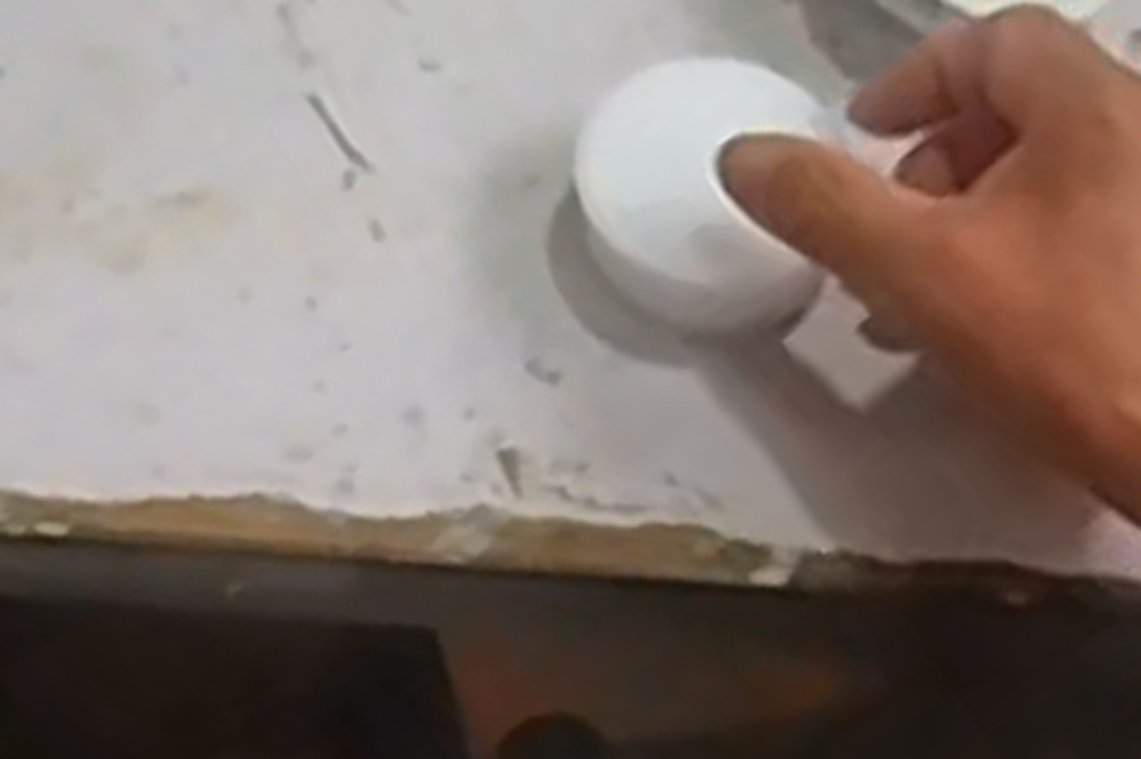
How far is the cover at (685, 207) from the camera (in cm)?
48.5
